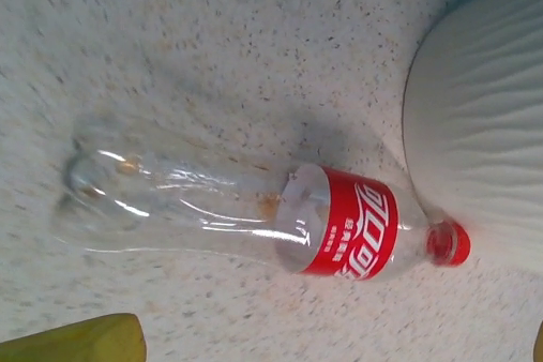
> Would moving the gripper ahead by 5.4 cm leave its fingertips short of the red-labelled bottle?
Yes
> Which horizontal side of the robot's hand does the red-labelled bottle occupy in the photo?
Left
